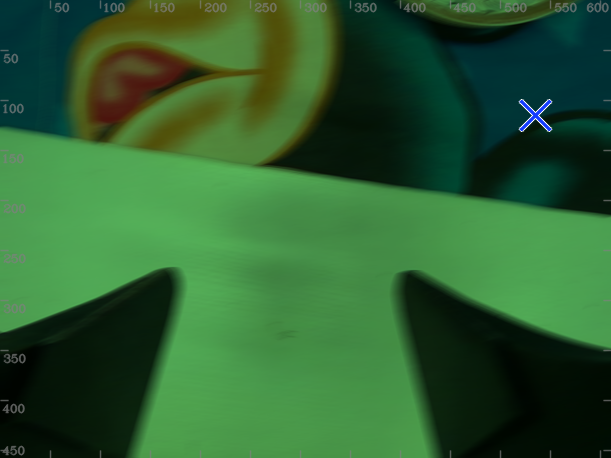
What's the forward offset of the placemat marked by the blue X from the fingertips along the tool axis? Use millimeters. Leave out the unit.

141

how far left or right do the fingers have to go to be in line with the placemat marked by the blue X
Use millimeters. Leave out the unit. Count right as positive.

+163

